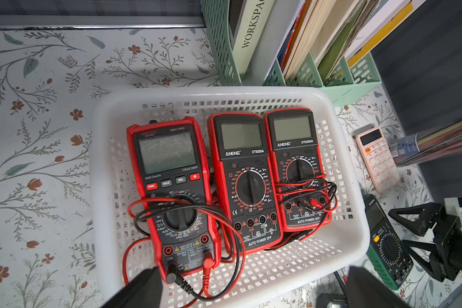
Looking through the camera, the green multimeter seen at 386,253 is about 15.7 inches away.
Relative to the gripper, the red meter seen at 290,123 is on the right.
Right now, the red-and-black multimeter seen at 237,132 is 8.4 inches from the gripper tips.
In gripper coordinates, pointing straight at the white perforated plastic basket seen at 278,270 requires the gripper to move down.
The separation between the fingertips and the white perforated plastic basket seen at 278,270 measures 7.9 inches.
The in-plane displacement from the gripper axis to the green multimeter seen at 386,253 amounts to 10.7 inches right and 9.4 inches down.
